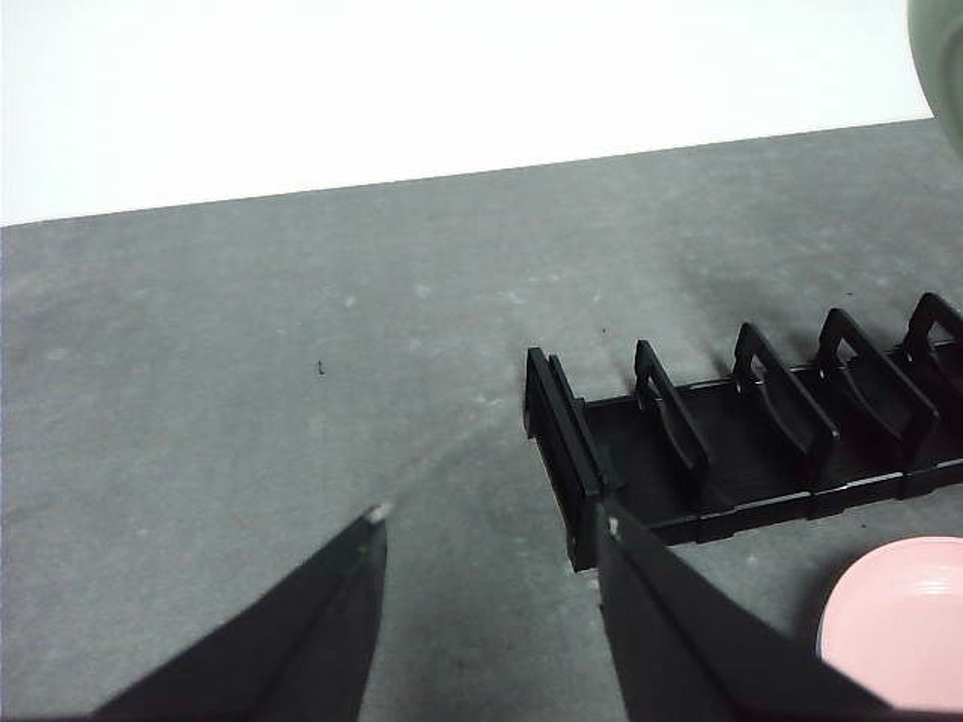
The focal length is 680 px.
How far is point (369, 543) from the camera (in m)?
0.105
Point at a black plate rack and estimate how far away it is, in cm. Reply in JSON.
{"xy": [763, 444], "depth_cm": 46.9}
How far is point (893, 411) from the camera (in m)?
0.478
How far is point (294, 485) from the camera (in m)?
0.466
